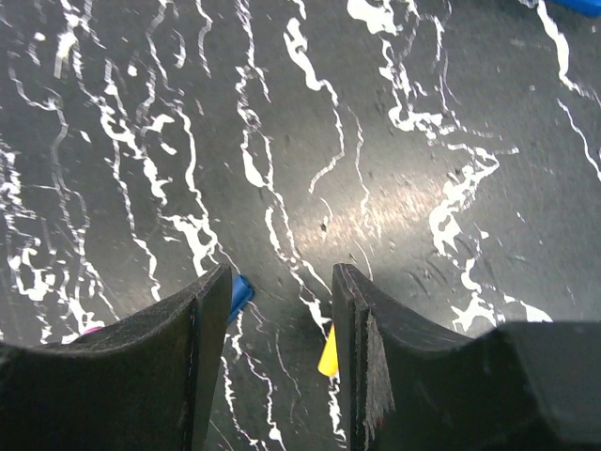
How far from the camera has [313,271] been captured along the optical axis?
23.0cm

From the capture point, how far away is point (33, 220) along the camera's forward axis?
273 millimetres

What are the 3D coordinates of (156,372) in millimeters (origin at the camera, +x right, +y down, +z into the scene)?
(-27, 26, 67)

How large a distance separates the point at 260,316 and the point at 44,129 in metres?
0.218

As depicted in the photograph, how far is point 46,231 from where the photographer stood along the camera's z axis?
269 millimetres

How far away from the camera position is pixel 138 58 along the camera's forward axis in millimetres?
267

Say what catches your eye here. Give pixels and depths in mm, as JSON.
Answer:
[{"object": "yellow cap", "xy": [328, 356], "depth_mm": 215}]

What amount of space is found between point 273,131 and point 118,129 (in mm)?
116

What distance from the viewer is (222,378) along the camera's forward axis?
235 millimetres

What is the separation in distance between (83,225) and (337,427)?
0.724ft

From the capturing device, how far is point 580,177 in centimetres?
20.6

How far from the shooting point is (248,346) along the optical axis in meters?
0.234

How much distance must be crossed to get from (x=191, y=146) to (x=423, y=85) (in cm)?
15.7

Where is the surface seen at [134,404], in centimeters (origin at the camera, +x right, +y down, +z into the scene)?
(-2.7, 2.9, 6.0)

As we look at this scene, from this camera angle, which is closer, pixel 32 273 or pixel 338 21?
pixel 338 21

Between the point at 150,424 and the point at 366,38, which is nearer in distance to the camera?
the point at 150,424

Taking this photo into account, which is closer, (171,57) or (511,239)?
(511,239)

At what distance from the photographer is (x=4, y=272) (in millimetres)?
274
